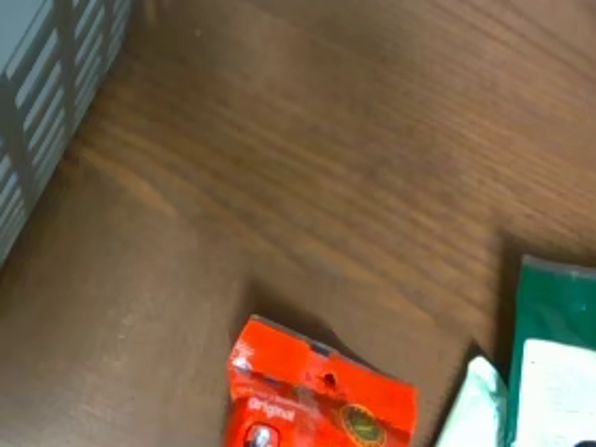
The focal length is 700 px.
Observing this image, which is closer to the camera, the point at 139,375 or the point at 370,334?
the point at 139,375

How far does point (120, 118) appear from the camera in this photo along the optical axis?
15.49 inches

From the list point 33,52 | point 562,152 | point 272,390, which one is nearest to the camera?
point 33,52

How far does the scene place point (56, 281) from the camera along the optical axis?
36.6 centimetres

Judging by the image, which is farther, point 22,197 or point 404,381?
point 404,381

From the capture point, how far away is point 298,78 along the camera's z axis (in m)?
0.425

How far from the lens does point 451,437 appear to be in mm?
387

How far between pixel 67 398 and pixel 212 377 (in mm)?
78

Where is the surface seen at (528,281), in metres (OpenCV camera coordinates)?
(0.130, 0.033, 0.405)

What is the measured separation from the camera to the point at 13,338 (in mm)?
355

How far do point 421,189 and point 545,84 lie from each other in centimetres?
11.7

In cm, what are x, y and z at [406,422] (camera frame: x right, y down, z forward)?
(5.9, 11.0, 38.8)

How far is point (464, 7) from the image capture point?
464mm

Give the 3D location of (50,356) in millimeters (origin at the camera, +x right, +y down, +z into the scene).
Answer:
(-132, 70, 358)

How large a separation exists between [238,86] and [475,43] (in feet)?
0.526

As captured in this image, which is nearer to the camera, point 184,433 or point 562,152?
point 184,433

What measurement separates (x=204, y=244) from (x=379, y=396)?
0.421ft

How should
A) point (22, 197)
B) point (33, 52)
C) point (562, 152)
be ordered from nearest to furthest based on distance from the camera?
point (33, 52) < point (22, 197) < point (562, 152)

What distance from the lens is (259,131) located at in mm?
412

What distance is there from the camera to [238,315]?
386 millimetres

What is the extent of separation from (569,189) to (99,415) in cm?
31.6

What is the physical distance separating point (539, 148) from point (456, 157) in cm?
5.8

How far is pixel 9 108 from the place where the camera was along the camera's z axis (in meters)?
0.200
